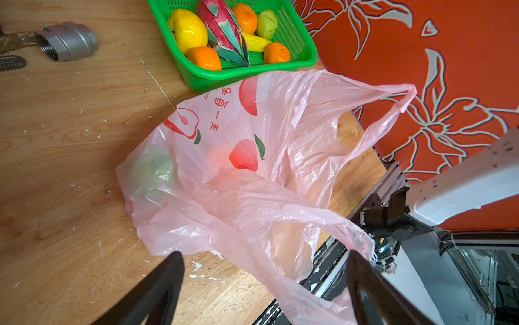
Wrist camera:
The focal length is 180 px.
In top-left-origin pixel coordinates, is the y of the green fruit at (154, 171) minus the y of the dragon fruit at (222, 31) negative or positive?
positive
With two side-by-side cameras at this spot, which would have the smaller pixel offset between views: the dragon fruit at (222, 31) or the green fruit at (154, 171)?
the dragon fruit
If this picture were rotated 90 degrees counterclockwise, which of the dragon fruit at (222, 31) or the green fruit at (154, 171) would be further left?
the dragon fruit
